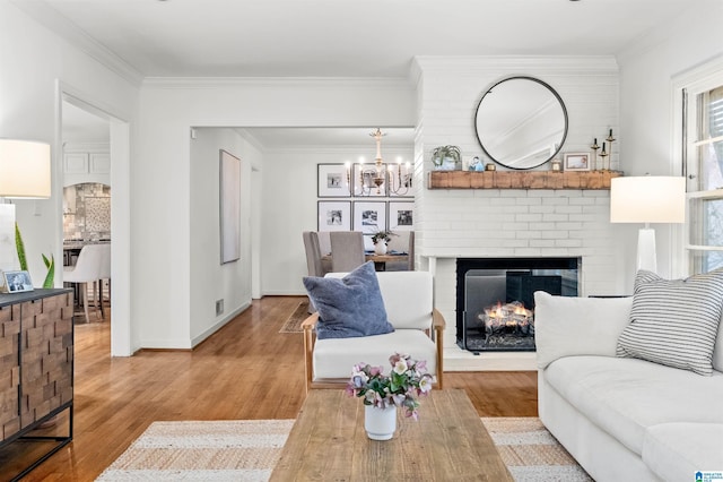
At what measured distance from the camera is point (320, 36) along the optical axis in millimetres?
4113

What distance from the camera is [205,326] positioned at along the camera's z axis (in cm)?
588

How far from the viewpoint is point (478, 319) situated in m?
4.82

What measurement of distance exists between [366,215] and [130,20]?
584 cm

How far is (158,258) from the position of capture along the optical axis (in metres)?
5.32

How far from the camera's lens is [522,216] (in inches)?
185

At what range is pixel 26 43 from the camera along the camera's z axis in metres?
3.53

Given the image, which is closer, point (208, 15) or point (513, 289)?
point (208, 15)

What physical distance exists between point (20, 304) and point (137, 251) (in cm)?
266

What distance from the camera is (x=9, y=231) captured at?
3.01 metres

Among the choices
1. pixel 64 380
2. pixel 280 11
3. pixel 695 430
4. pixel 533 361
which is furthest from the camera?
pixel 533 361

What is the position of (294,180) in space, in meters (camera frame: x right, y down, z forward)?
(-1.07, -0.96, 9.33)

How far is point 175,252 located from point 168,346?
858mm

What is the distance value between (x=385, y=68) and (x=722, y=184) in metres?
2.66

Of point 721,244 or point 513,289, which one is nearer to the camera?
point 721,244

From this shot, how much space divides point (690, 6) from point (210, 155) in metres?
4.41

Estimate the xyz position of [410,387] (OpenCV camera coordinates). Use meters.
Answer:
(0.16, 0.49, 1.95)

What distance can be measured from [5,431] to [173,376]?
190 cm

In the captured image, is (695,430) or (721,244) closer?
(695,430)

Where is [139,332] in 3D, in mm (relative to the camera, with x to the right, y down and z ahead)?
(-2021, 828, 5324)

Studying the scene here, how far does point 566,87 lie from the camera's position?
15.4 feet

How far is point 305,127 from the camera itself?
535 cm

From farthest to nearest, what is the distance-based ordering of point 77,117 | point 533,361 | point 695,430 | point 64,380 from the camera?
point 77,117
point 533,361
point 64,380
point 695,430
